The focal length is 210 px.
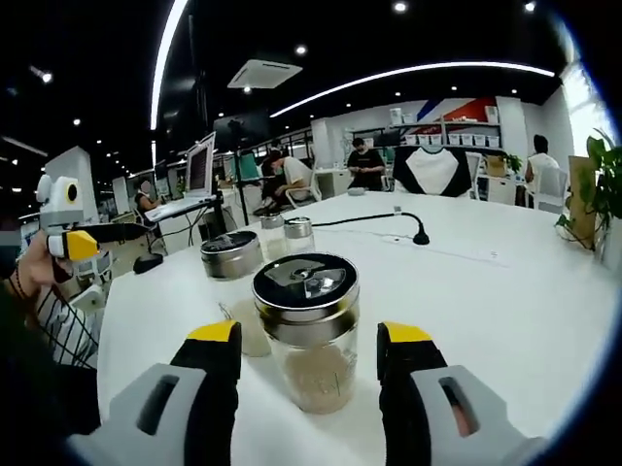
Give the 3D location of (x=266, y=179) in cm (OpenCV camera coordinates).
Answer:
(-39.9, -50.9, 186.3)

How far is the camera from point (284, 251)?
398 mm

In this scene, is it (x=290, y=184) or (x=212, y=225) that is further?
(x=290, y=184)

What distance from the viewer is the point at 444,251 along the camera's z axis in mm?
329

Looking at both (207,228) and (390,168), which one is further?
(390,168)

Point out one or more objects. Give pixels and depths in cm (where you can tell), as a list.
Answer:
- bottle (309, 328): 7.8 cm
- worktop (505, 291)

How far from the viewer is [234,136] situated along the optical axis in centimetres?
170.1

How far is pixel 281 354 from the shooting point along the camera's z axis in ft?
0.29

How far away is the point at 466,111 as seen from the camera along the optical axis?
2982 millimetres

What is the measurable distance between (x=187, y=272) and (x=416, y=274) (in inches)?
17.50

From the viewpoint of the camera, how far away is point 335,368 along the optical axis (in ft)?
0.30

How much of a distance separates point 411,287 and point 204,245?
0.26 m

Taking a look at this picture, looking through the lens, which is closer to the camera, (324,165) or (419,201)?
(419,201)

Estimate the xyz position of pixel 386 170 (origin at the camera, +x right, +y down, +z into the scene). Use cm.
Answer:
(130.0, -105.7, 317.5)

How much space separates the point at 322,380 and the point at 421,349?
5.9 cm

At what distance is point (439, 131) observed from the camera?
3601mm

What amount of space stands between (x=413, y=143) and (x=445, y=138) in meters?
0.86

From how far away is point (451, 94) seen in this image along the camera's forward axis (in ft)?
10.07
